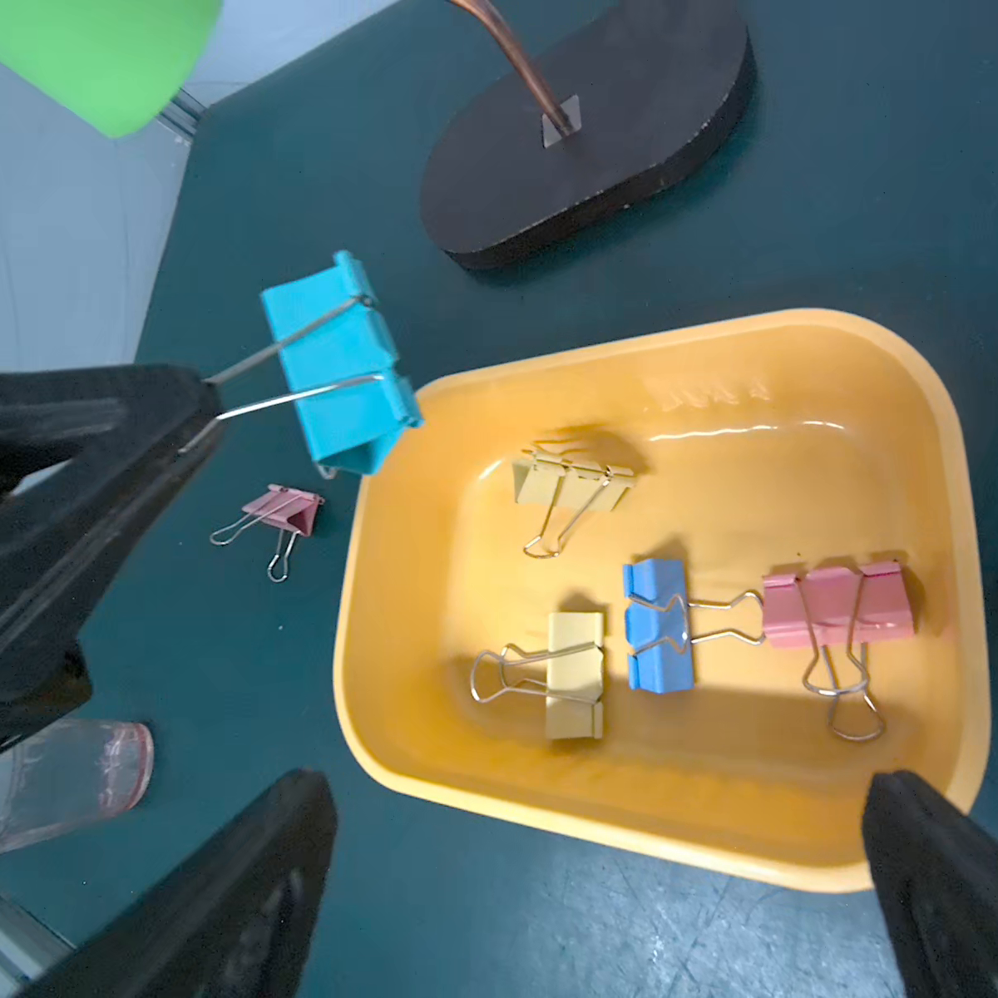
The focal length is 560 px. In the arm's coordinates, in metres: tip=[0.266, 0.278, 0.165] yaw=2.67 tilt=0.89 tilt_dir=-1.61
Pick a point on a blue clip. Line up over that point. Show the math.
Blue clip: at (657, 623)
Where the gripper would land: (759, 741)
Gap right in the image ≈ -0.037 m
Gap up in the image ≈ 0.044 m
Image right, in the arm's axes = (cos(yaw), sin(yaw)) = (cos(2.67), sin(2.67)) = (-0.891, 0.454)
Image up, in the arm's axes = (-sin(yaw), cos(yaw)) = (-0.454, -0.891)
Move = gap right · image right + gap up · image up = -0.037 · (-0.891, 0.454) + 0.044 · (-0.454, -0.891) = (0.013, -0.056) m
New position = tip + move = (0.266, 0.278) + (0.013, -0.056) = (0.279, 0.222) m
Distance to move = √(0.013² + (-0.056)²) = 0.057 m
Lined up before moving (within 0.02 m)? 0.057 ≥ 0.02, so no
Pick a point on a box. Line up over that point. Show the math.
Box: at (636, 830)
Where the gripper would land: (759, 741)
Gap right in the image ≈ -0.029 m
Gap up in the image ≈ -0.022 m
Image right, in the arm's axes = (cos(yaw), sin(yaw)) = (cos(2.67), sin(2.67)) = (-0.891, 0.454)
Image up, in the arm's axes = (-sin(yaw), cos(yaw)) = (-0.454, -0.891)
Move = gap right · image right + gap up · image up = -0.029 · (-0.891, 0.454) + (-0.022) · (-0.454, -0.891) = (0.036, 0.006) m
New position = tip + move = (0.266, 0.278) + (0.036, 0.006) = (0.302, 0.284) m
Distance to move = √(0.036² + 0.006²) = 0.036 m
Lined up before moving (within 0.02 m)? 0.036 ≥ 0.02, so no
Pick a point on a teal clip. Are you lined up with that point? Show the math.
Teal clip: at (338, 363)
Where the gripper would land: (759, 741)
Gap right in the image ≈ -0.062 m
Gap up in the image ≈ 0.089 m
Image right, in the arm's axes = (cos(yaw), sin(yaw)) = (cos(2.67), sin(2.67)) = (-0.891, 0.454)
Image up, in the arm's axes = (-sin(yaw), cos(yaw)) = (-0.454, -0.891)
Move = gap right · image right + gap up · image up = -0.062 · (-0.891, 0.454) + 0.089 · (-0.454, -0.891) = (0.015, -0.107) m
New position = tip + move = (0.266, 0.278) + (0.015, -0.107) = (0.281, 0.171) m
Distance to move = √(0.015² + (-0.107)²) = 0.108 m
Lined up (within 0.02 m)? 0.108 ≥ 0.02, so no
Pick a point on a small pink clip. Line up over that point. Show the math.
Small pink clip: at (281, 514)
Where the gripper would land: (759, 741)
Gap right in the image ≈ -0.306 m
Gap up in the image ≈ 0.122 m
Image right, in the arm's axes = (cos(yaw), sin(yaw)) = (cos(2.67), sin(2.67)) = (-0.891, 0.454)
Image up, in the arm's axes = (-sin(yaw), cos(yaw)) = (-0.454, -0.891)
Move = gap right · image right + gap up · image up = -0.306 · (-0.891, 0.454) + 0.122 · (-0.454, -0.891) = (0.217, -0.248) m
New position = tip + move = (0.266, 0.278) + (0.217, -0.248) = (0.483, 0.030) m
Distance to move = √(0.217² + (-0.248)²) = 0.330 m
Lined up before moving (within 0.02 m)? 0.330 ≥ 0.02, so no
